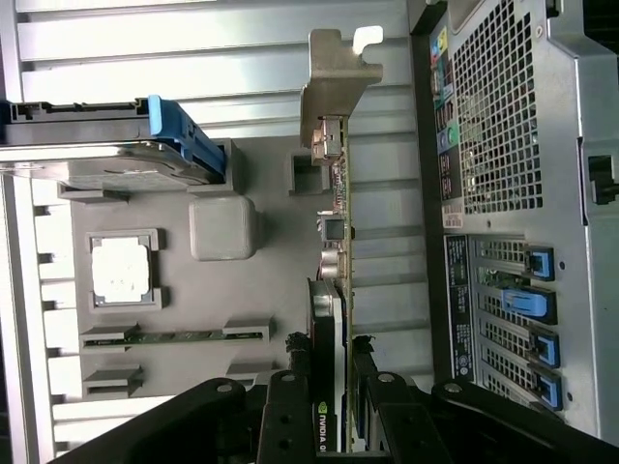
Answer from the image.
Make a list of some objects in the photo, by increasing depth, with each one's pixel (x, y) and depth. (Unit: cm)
hard drive: [151, 143], 16.5 cm
silver computer case: [537, 99], 17.5 cm

